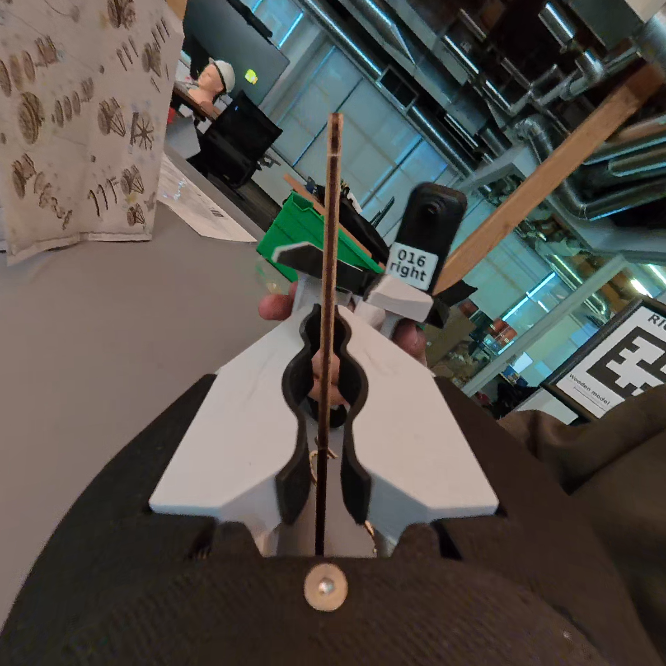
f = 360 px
Question: Is it the point at 121,58 or the grey table @ 39,375 that's farther from the camera?
(A) the point at 121,58 (B) the grey table @ 39,375
Answer: (A)

Question: Is it the large folded instruction sheet @ 39,84 or the green bin @ 297,229 that's farther from the camera?
(A) the green bin (B) the large folded instruction sheet
Answer: (A)

Question: Is it the wooden parts sheet @ 330,281 or the framed marker card @ 649,356 that's farther from the camera?
(A) the framed marker card (B) the wooden parts sheet
Answer: (A)

Question: Is it the point at 640,173 or the point at 220,507 that's farther from the camera?
(A) the point at 220,507 (B) the point at 640,173
Answer: (B)

Question: Is it the point at 469,6 or the point at 608,302 that's farther from the camera?
(A) the point at 469,6 (B) the point at 608,302
Answer: (B)

Question: Is it the point at 117,333 or the point at 21,15 that's farther from the camera?
(A) the point at 21,15 (B) the point at 117,333
Answer: (B)

Question: what is distance between the grey table @ 39,375 and the large folded instruction sheet @ 39,84
(A) 575 mm (B) 134 mm (C) 278 mm
Answer: (B)

Question: Straight-line distance, the wooden parts sheet @ 330,281 to the point at 21,15?
(A) 175 mm (B) 325 mm (C) 603 mm
Answer: (A)

